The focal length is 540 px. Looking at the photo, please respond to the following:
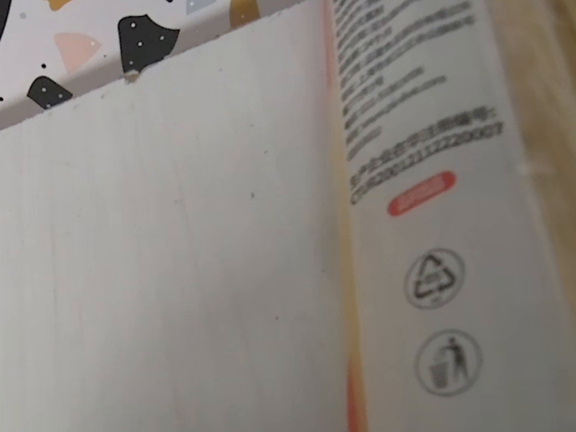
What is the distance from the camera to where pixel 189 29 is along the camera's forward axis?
353mm

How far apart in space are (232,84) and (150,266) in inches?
2.65

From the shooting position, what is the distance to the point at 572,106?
0.121 m

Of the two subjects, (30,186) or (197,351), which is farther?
(30,186)

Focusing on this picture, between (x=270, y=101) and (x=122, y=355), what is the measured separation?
89 mm

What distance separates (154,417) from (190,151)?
82 millimetres

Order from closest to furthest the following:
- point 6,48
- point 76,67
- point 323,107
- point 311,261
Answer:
point 311,261 → point 323,107 → point 6,48 → point 76,67

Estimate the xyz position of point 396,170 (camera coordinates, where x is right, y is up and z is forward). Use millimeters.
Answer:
(21, 8, 128)

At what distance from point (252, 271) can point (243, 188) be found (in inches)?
1.07

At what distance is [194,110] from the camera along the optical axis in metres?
0.186

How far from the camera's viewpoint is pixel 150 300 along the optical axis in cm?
14.5

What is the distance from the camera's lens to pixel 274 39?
198 millimetres

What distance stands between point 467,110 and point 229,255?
0.204 feet

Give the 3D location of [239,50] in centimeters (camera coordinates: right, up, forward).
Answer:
(-1.9, 5.2, 19.8)

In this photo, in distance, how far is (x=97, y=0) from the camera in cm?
32.2

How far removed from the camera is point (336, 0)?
16.9 cm

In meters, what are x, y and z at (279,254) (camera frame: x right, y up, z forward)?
(-0.003, -0.010, 0.149)

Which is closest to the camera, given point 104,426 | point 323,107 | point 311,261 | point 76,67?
point 104,426

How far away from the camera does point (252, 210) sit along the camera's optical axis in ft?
0.519

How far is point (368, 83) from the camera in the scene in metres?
0.145

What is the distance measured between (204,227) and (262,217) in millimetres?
16

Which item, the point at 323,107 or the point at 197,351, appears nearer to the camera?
the point at 197,351

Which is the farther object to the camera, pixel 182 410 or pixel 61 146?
pixel 61 146
